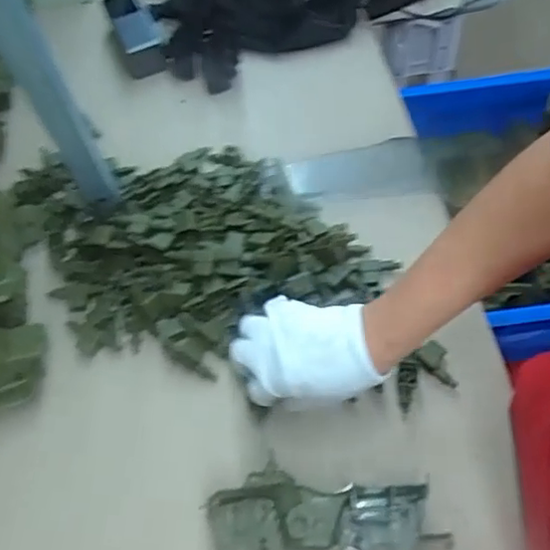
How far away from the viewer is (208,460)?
605mm

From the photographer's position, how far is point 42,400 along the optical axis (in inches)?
23.84

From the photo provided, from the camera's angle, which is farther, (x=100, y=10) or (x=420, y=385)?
(x=100, y=10)

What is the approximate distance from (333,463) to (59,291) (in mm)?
332

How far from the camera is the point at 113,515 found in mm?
596

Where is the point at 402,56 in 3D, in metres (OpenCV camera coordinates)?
(0.282, -0.485, 1.325)

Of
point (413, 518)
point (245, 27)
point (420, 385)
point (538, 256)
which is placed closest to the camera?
point (538, 256)

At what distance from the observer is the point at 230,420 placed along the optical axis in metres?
0.603

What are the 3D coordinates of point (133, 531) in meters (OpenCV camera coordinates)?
(-0.129, 0.234, 0.594)

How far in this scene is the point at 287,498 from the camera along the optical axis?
521mm

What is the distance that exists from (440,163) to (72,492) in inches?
25.03

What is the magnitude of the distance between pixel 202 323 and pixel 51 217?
0.233 meters

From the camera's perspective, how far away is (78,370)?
62.1 cm

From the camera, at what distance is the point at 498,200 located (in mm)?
432

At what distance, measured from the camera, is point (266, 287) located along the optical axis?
601 millimetres

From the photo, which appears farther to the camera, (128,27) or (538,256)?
(128,27)

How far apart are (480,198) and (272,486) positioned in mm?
286

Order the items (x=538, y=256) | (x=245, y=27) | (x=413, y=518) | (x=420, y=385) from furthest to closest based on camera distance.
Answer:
(x=245, y=27) > (x=420, y=385) > (x=413, y=518) > (x=538, y=256)

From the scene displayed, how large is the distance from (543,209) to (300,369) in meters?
0.219

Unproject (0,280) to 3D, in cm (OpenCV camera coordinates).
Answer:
(-26.7, 0.4, 61.3)

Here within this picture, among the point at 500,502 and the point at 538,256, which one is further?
the point at 500,502

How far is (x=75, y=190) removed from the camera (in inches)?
27.78

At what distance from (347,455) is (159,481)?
7.09 inches
